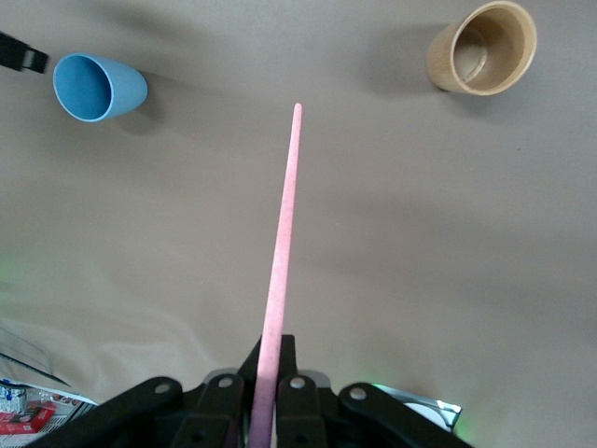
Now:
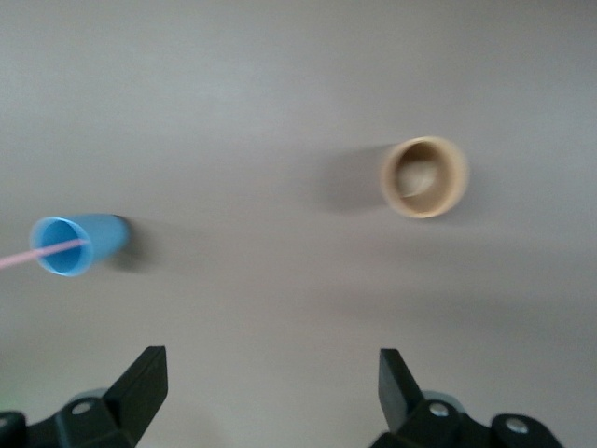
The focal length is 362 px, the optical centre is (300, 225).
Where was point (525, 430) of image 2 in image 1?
on the gripper
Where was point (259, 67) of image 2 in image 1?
out of view
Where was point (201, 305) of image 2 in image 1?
[217, 177]
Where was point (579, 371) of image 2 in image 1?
[566, 279]
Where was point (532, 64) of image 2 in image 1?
out of view
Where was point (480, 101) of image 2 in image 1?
out of view
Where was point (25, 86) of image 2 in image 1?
out of view
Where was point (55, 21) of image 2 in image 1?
out of view
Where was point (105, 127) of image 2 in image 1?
out of view
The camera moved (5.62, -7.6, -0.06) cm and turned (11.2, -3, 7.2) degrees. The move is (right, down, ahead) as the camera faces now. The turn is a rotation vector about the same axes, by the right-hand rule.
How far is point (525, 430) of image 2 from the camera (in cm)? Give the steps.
Match in image 1: it moves with the camera, so can't triangulate
Depth by eye ~ 9.2 cm
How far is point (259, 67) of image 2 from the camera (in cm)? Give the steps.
Match in image 1: out of view, so can't triangulate
Depth by eye ~ 49.6 cm
